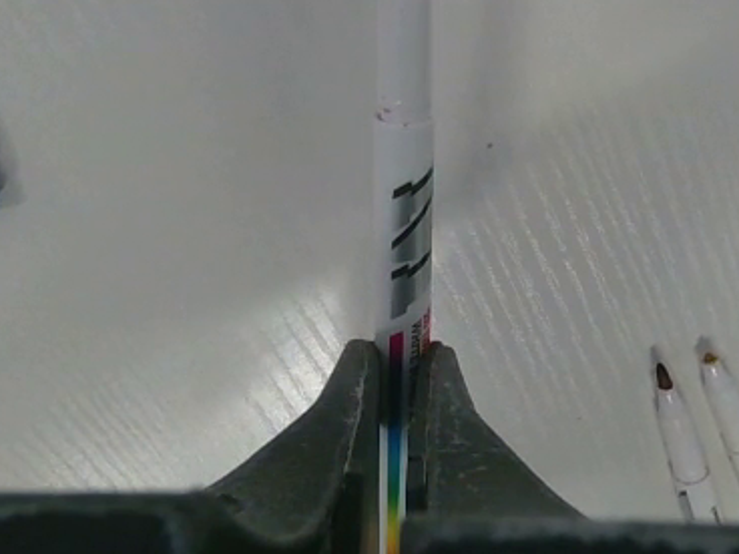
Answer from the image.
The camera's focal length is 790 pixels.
camera-nearest of the spot at 619,43 and the spot at 683,356 ... the spot at 619,43
depth to the spot at 250,286 ... 17.5 cm
the spot at 205,131 camera depth ... 16.3 cm
the spot at 318,235 camera range ... 17.3 cm
range offset the spot at 669,163 behind the spot at 497,446 ... 8.6 cm
